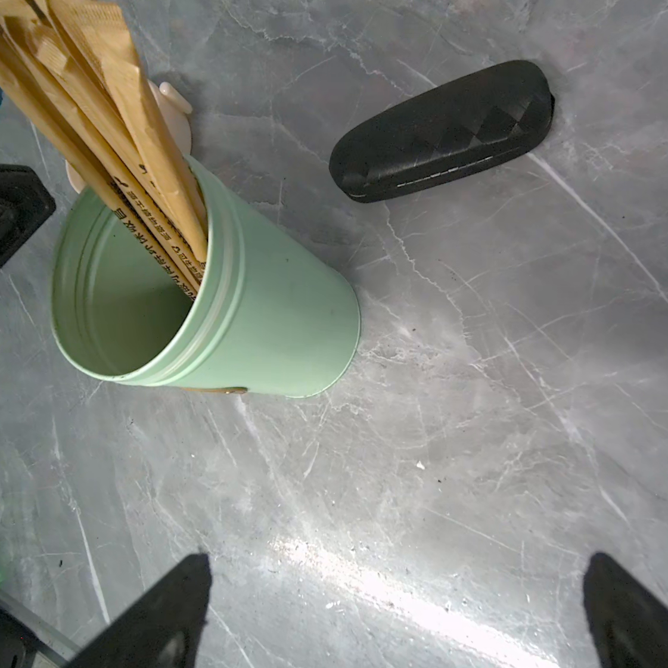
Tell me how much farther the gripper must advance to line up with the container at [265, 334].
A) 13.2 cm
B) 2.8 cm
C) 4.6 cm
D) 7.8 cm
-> A)
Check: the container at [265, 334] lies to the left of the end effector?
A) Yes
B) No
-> A)
